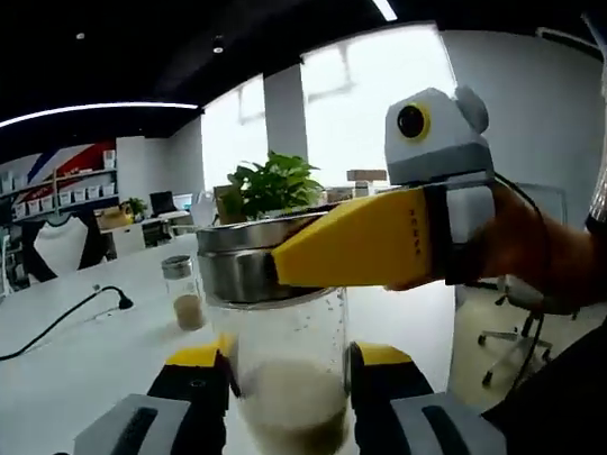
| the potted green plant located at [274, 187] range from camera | 88.6cm |
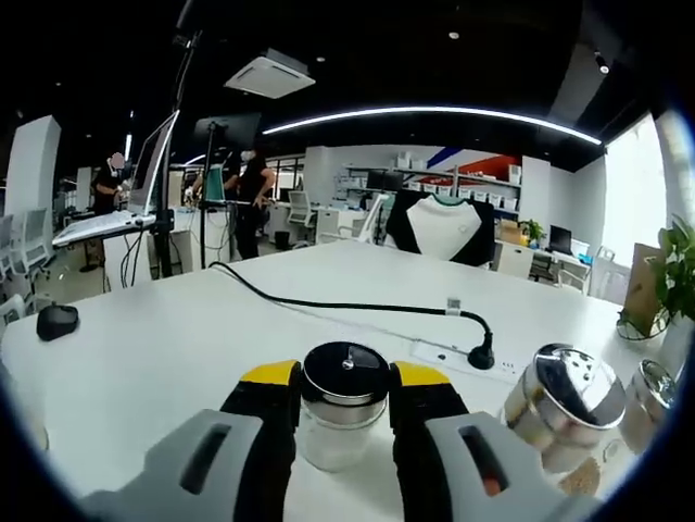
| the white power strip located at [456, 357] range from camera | 24.3cm |
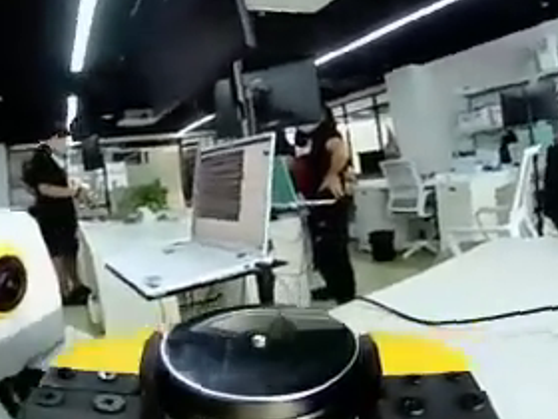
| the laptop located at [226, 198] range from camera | 95.2cm |
